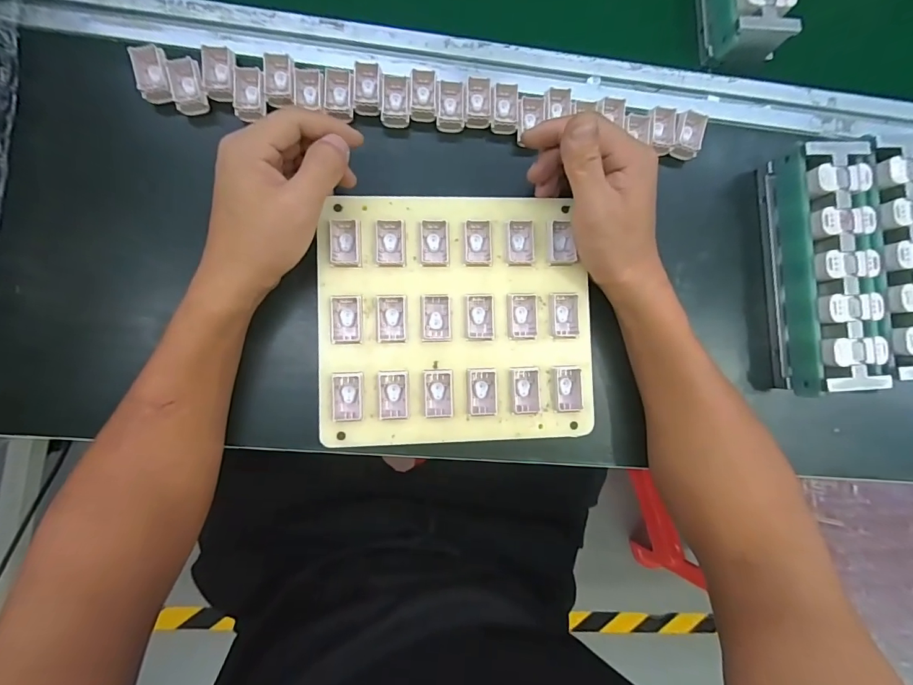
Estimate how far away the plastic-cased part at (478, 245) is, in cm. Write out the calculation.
Endpoints: (478, 220), (477, 266)
Real size: about 3.4 cm
Apparent size = sqrt((478 - 477)^2 + (266 - 220)^2) = 46 px
Focal length: about 420 px
Distance = focal length * real size / apparent size = 420 * 3.4 / 46 = 31.0 cm
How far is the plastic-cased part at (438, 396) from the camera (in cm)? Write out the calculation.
Endpoints: (437, 369), (439, 418)
Real size: about 3.5 cm
Apparent size = sqrt((439 - 437)^2 + (418 - 369)^2) = 49 px
Distance = focal length * real size / apparent size = 420 * 3.5 / 49 = 30.0 cm
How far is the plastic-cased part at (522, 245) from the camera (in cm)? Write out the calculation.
Endpoints: (521, 221), (521, 265)
Real size: about 3.3 cm
Apparent size = 265 - 221 = 44 px
Distance = focal length * real size / apparent size = 420 * 3.3 / 44 = 31.5 cm
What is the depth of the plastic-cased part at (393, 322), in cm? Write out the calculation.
Endpoints: (391, 296), (391, 342)
Real size: about 3.4 cm
Apparent size = 342 - 296 = 46 px
Distance = focal length * real size / apparent size = 420 * 3.4 / 46 = 31.0 cm
